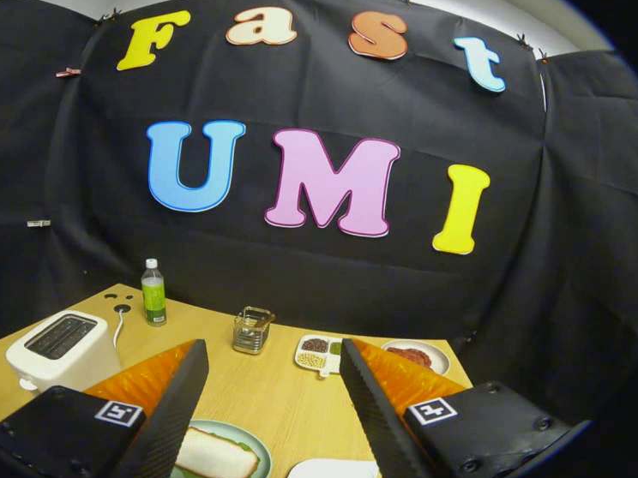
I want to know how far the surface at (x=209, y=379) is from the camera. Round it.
It's roughly 48cm from the lens.

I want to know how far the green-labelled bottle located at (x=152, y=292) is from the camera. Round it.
It's roughly 62cm from the lens.

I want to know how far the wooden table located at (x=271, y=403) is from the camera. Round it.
It's roughly 45cm from the lens.

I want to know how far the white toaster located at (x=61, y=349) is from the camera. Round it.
It's roughly 25cm from the lens.

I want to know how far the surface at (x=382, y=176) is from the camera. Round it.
It's roughly 73cm from the lens.

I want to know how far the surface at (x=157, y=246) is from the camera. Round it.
It's roughly 79cm from the lens.

